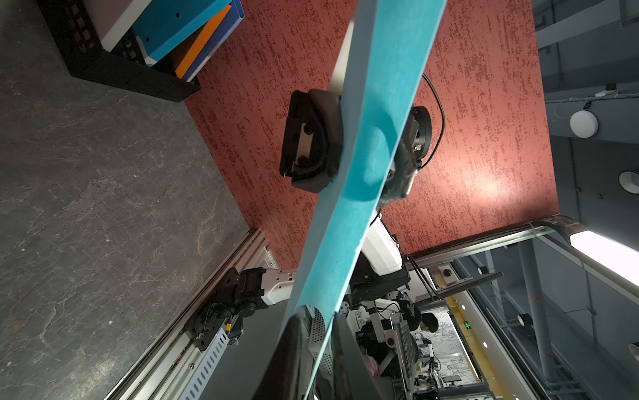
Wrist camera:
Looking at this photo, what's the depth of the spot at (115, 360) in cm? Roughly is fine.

around 35 centimetres

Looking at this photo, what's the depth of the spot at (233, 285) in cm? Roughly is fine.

around 56 centimetres

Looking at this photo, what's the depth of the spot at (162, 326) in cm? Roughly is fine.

around 43 centimetres

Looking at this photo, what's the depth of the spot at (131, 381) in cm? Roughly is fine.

around 36 centimetres

